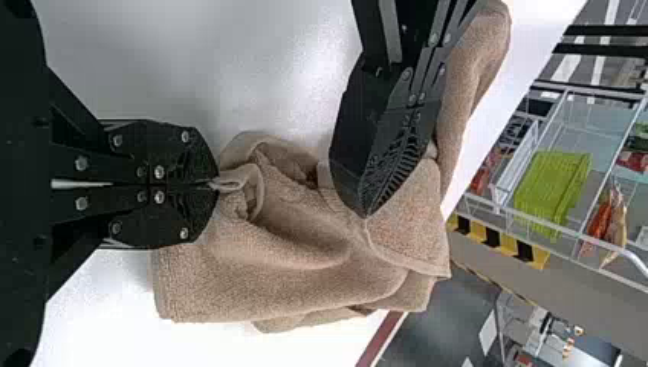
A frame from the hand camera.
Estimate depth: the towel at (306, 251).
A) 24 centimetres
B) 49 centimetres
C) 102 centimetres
A)
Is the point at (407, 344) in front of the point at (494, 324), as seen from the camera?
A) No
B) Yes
B)
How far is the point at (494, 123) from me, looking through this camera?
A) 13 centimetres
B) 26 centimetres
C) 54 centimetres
C)
